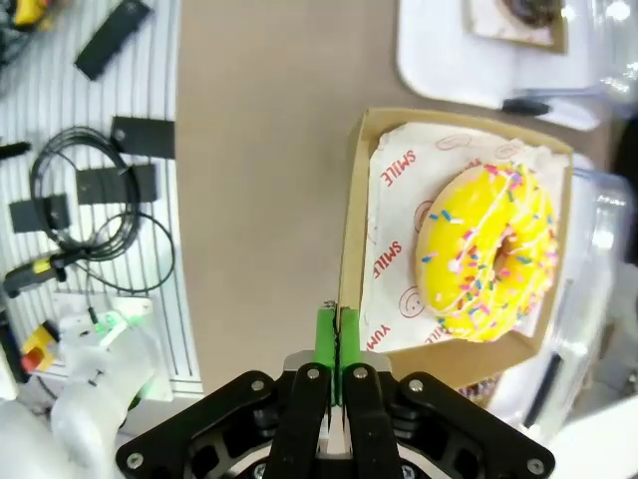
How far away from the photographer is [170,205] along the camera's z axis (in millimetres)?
540

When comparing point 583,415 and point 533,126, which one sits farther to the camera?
point 583,415

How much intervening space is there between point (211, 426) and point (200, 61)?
1.258 feet

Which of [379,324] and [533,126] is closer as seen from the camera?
[379,324]

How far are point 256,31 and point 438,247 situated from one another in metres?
0.33

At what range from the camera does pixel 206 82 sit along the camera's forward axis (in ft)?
1.18

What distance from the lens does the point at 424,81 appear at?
0.35 meters

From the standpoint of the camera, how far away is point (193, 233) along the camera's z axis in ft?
1.36

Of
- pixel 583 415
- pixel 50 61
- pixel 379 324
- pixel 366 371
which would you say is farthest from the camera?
pixel 583 415

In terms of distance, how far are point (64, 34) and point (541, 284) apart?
735 millimetres

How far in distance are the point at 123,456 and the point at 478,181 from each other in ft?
0.54

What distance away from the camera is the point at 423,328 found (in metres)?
0.19

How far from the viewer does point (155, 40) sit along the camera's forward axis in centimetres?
46.2

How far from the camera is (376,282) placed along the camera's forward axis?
6.74 inches

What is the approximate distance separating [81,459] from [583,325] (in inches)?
31.13

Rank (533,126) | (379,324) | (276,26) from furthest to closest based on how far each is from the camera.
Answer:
(533,126)
(276,26)
(379,324)

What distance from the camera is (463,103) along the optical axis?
0.37 m

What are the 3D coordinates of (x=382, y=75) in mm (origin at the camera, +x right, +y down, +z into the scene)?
(70, -191, 368)

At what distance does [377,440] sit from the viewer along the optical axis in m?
0.08

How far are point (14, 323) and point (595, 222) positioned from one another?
110.7 centimetres

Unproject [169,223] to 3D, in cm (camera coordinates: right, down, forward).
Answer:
(-24.2, -3.9, 55.0)

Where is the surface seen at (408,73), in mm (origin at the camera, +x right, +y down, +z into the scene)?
(94, -184, 345)

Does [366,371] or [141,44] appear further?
[141,44]
